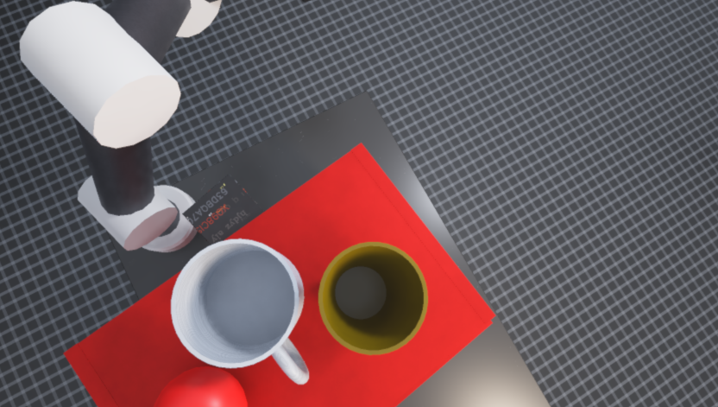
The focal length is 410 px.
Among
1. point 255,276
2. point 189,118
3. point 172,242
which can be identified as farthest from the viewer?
point 189,118

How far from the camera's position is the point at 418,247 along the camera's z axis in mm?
402

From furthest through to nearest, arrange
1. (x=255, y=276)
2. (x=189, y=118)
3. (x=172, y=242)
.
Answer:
(x=189, y=118), (x=172, y=242), (x=255, y=276)

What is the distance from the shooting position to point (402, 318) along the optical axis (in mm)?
319

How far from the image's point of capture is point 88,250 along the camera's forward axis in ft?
4.614

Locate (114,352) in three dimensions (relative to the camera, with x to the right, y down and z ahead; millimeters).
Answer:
(-218, 133, 360)

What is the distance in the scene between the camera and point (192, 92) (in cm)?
154.3

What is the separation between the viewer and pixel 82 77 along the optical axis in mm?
308

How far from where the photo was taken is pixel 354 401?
0.371 meters

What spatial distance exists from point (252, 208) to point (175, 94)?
0.162 m

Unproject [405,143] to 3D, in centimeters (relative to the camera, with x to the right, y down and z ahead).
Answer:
(18.0, -23.1, 158.0)

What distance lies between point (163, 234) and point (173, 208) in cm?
11.2

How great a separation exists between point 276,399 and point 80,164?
1.468 metres

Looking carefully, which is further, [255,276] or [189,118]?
[189,118]

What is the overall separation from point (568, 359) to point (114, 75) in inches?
64.98

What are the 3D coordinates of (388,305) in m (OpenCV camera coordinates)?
(0.027, 0.093, 0.369)

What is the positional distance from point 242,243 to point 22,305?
4.959 feet

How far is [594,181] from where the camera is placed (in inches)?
63.82

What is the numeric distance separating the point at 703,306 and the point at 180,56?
2.229 metres

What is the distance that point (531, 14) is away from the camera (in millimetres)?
1737

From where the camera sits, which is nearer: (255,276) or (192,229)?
(255,276)

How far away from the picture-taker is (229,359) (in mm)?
303

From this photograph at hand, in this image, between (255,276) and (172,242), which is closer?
(255,276)
